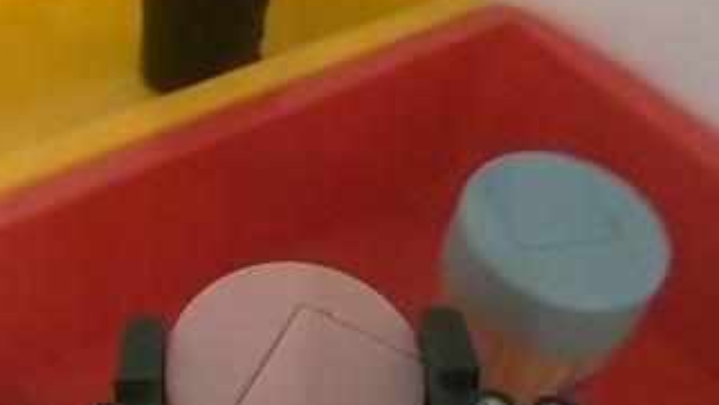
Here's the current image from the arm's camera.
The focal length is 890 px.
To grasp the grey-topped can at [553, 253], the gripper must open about 4.6 centimetres.
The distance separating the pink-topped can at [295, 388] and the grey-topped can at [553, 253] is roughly 7.2 centimetres.
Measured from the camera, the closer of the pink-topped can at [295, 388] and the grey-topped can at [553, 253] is the pink-topped can.
